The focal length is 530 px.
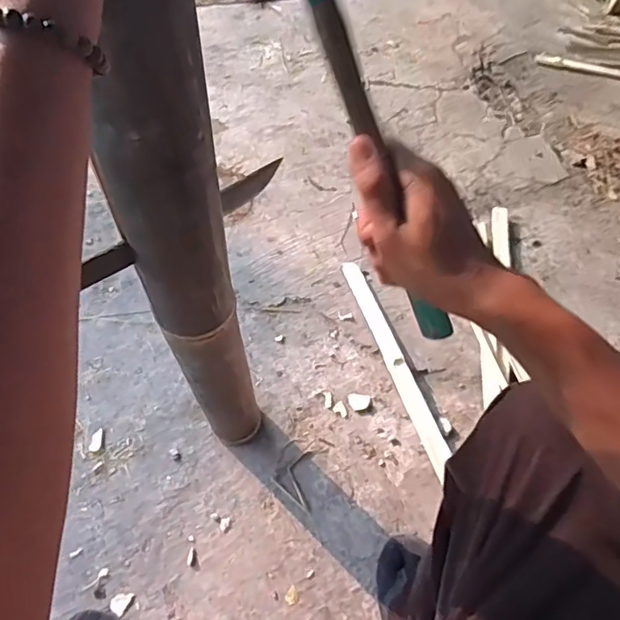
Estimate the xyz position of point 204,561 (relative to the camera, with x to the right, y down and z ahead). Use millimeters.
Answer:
(-165, 392, 829)

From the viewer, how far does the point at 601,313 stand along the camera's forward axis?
3.752ft

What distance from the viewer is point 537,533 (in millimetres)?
463

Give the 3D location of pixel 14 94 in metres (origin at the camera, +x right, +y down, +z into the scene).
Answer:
(-0.101, -0.073, 0.174)

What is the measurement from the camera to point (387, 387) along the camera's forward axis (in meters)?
1.016

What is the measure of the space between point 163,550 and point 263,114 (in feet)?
3.611

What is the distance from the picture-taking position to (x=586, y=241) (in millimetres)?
1256

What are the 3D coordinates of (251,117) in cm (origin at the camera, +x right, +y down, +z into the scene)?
(-16.1, -52.6, 143.0)

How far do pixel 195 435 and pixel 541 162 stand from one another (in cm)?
107.1

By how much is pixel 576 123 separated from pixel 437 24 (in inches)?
22.03

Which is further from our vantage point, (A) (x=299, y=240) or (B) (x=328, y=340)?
(A) (x=299, y=240)

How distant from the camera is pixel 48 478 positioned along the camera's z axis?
20.0 centimetres

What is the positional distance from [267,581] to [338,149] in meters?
0.991

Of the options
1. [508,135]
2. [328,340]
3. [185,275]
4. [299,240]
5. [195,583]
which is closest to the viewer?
[185,275]

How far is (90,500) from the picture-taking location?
0.866 metres

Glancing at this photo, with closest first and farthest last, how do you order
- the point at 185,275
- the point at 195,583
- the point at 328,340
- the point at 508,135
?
the point at 185,275, the point at 195,583, the point at 328,340, the point at 508,135

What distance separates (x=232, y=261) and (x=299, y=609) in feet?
2.205

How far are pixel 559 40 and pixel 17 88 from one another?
196.9cm

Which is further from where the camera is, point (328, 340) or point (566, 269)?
point (566, 269)

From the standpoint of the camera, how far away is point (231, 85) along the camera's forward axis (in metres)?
1.512

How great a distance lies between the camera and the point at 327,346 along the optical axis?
3.491 feet

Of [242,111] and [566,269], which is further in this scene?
[242,111]

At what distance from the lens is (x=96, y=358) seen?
0.999m
